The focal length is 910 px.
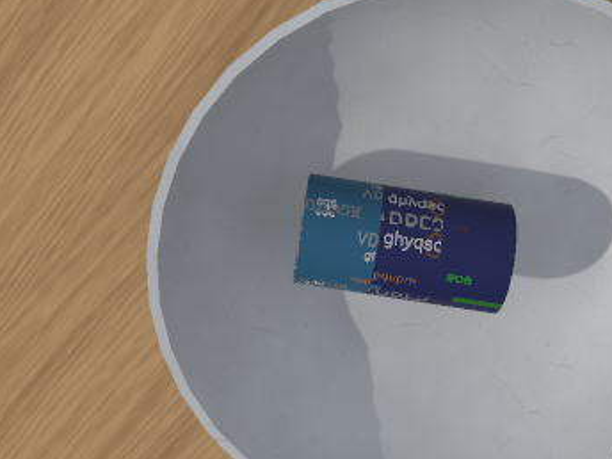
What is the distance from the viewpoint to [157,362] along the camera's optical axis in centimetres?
31.5

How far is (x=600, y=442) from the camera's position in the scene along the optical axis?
0.282 m

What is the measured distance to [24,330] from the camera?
0.313 m

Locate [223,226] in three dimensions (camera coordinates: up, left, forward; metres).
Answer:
(0.001, 0.025, 0.276)

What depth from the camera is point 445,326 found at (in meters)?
0.301

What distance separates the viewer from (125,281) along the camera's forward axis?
1.001 feet

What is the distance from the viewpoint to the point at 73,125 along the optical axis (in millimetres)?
287

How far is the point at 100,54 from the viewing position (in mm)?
278

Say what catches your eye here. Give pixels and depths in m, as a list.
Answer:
- bowl (434, 381): 0.304 m
- battery (406, 244): 0.256 m

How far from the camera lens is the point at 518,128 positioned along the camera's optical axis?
0.906ft
